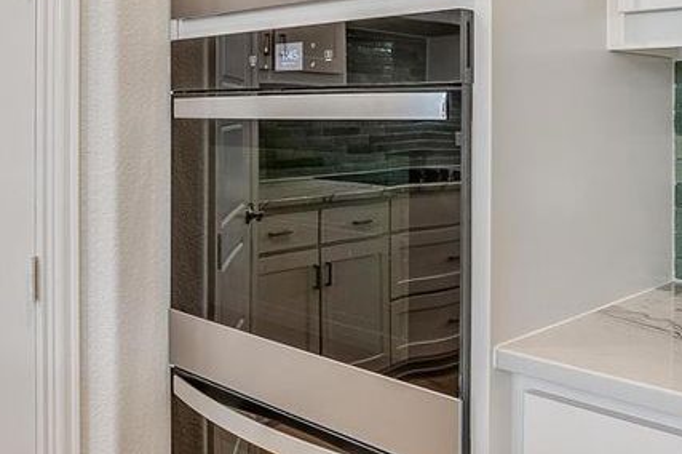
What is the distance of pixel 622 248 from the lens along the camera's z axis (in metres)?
1.47

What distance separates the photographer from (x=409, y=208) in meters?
1.17

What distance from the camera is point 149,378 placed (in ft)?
5.54

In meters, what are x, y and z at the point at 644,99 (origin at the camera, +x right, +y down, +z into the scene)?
(0.58, -0.24, 1.50)

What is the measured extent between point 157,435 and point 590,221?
38.9 inches

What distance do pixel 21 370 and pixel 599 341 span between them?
3.64 ft

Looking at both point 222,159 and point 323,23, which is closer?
point 323,23

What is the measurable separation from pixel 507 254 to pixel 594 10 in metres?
0.48

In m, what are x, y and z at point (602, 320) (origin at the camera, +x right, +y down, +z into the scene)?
(0.44, 0.15, 1.35)

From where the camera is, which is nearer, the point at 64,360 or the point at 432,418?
the point at 432,418

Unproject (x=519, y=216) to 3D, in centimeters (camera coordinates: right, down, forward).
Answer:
(26, -2, 118)

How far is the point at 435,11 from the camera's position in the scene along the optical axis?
3.64 feet

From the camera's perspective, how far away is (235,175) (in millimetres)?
1494

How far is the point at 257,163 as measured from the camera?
4.72ft

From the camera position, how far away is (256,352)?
1469 mm

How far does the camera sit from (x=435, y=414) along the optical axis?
118cm

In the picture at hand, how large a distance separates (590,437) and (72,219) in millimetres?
1029

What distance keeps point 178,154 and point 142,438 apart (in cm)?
59

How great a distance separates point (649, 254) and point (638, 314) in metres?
0.20

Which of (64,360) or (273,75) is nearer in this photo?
(273,75)

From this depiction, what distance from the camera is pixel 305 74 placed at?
4.26 ft
